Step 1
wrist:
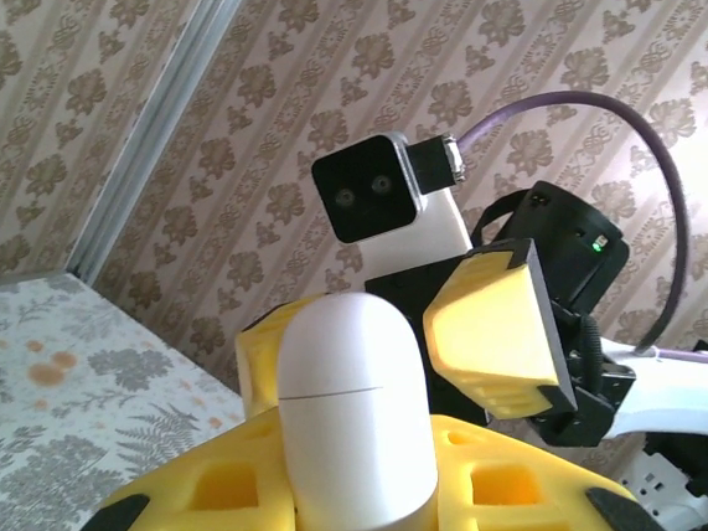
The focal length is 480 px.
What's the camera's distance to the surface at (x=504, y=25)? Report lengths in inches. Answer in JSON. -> {"value_in": 27.7}
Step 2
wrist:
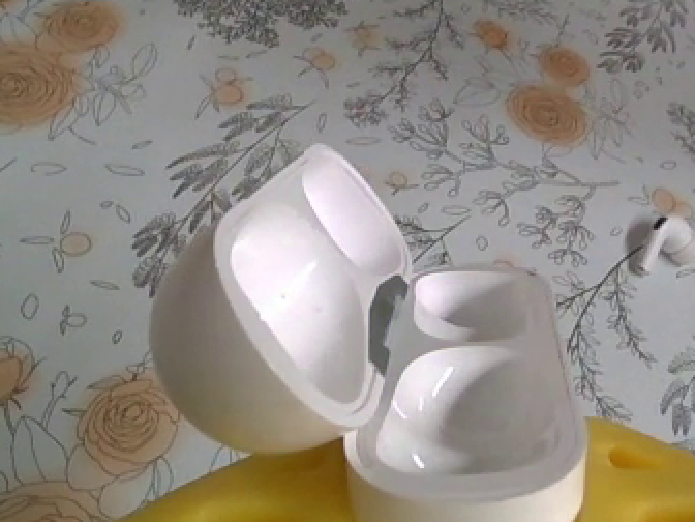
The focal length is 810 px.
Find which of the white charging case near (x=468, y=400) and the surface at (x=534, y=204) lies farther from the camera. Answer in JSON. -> {"value": "surface at (x=534, y=204)"}
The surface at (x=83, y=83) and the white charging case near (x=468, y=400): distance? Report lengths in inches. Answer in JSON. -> {"value_in": 10.8}
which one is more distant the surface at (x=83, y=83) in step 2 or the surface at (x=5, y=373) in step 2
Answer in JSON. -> {"value": "surface at (x=83, y=83) in step 2"}
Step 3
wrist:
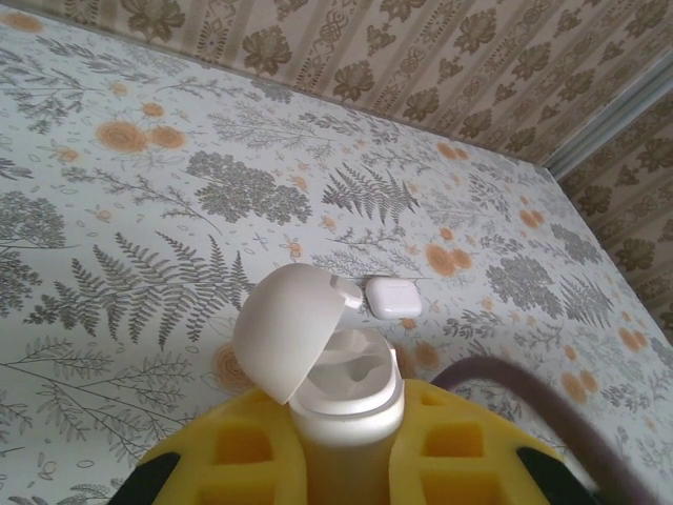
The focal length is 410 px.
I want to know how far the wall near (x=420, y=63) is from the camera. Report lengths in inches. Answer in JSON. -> {"value_in": 24.8}
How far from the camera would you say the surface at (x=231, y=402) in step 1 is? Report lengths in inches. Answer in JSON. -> {"value_in": 29.5}
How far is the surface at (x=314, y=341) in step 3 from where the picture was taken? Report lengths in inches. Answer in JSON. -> {"value_in": 2.7}
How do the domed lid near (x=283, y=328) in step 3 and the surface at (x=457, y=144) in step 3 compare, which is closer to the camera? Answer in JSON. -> {"value": "domed lid near (x=283, y=328) in step 3"}
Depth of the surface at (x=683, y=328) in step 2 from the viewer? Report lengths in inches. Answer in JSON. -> {"value_in": 11.9}
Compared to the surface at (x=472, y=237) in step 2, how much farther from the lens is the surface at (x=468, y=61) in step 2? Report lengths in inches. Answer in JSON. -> {"value_in": 2.5}
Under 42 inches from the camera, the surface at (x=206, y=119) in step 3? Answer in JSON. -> {"value": true}
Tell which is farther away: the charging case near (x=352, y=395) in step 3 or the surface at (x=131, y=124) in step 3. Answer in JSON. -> {"value": "surface at (x=131, y=124) in step 3"}
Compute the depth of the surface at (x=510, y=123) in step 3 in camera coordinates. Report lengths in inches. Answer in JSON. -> {"value_in": 31.5}
